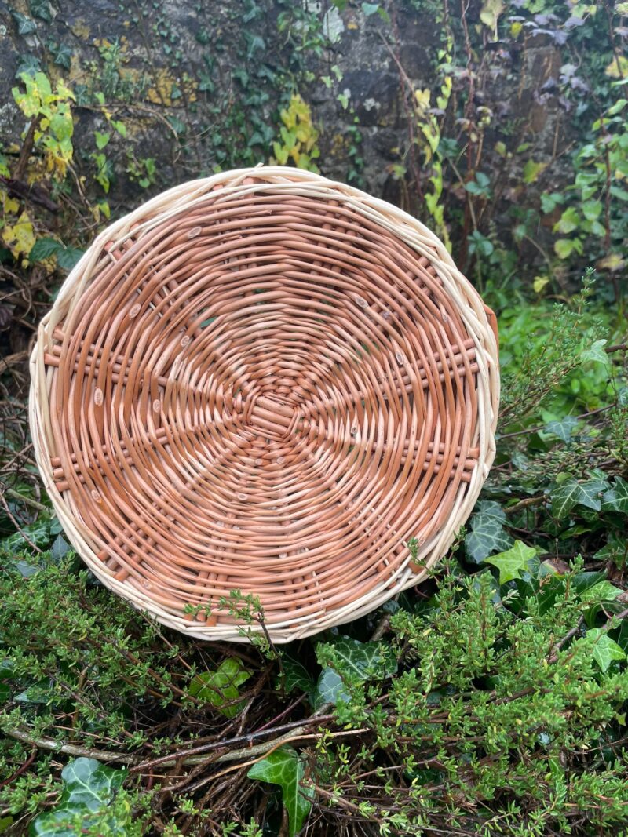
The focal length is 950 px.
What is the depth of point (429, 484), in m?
0.811
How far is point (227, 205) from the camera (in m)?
0.813
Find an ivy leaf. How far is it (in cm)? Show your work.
Location: (348, 666)
Edge pixels: (316, 684), (383, 648)
Apparent size = sqrt((383 - 316)^2 + (684 - 648)^2) = 76 px
Actual size ≈ 6.0 cm
Depth = focal length * actual size / apparent size = 950 * 6.0 / 76 = 75.0 cm
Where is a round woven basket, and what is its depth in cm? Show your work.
Location: (264, 402)
Edge pixels: (74, 546), (452, 261)
Apparent size = sqrt((452 - 74)^2 + (546 - 261)^2) = 473 px
Actual size ≈ 40.8 cm
Depth = focal length * actual size / apparent size = 950 * 40.8 / 473 = 81.9 cm
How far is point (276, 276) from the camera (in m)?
0.843
